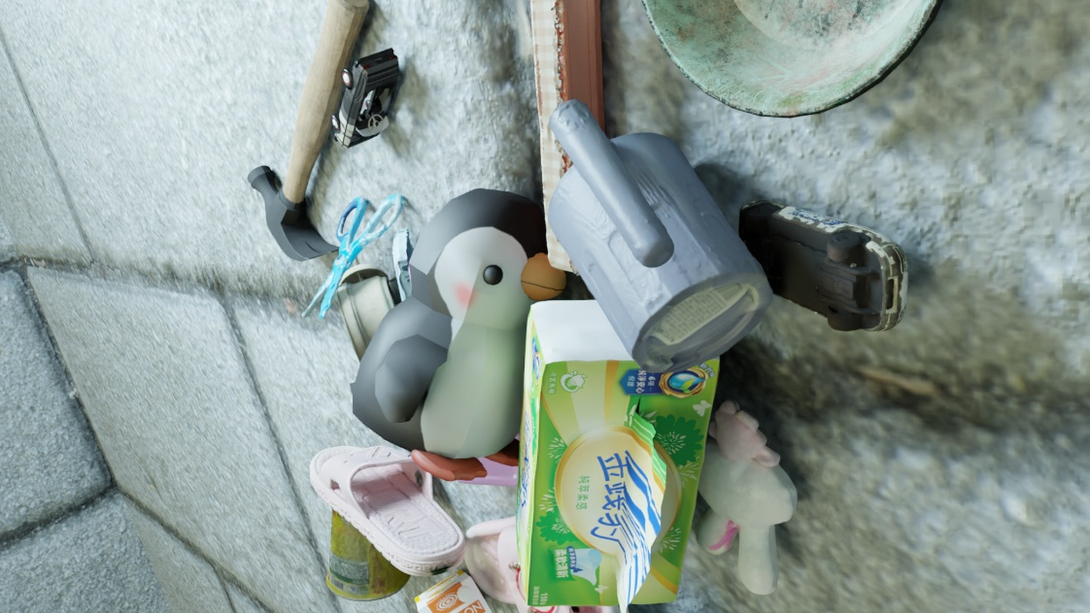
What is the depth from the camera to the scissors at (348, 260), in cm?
77.9
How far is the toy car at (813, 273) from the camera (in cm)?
44.8
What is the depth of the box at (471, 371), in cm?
74.9
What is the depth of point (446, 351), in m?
0.551
